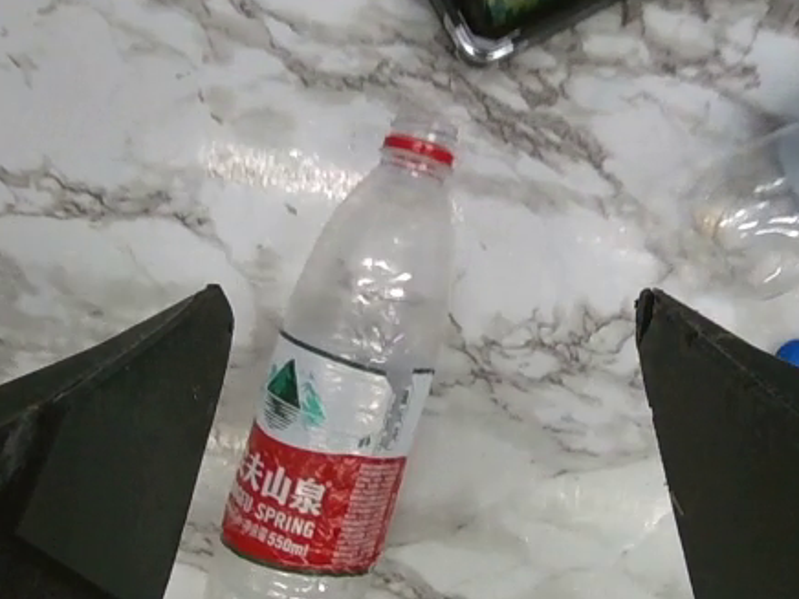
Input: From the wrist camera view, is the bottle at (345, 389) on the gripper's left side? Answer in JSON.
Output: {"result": true}
